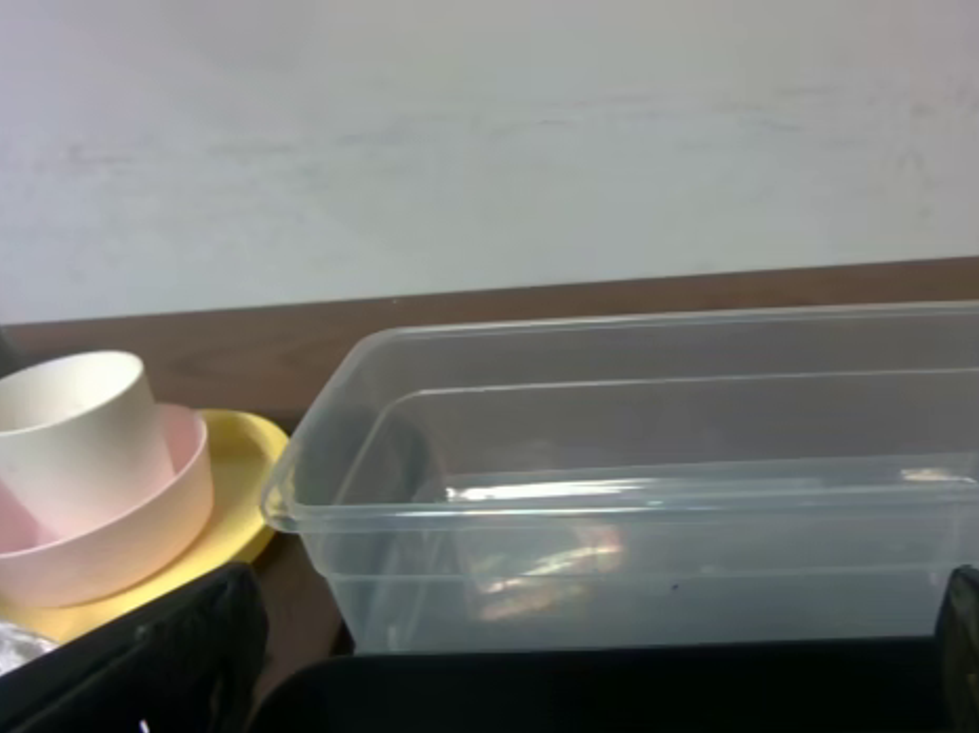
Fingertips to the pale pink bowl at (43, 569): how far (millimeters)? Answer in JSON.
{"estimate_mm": 310}

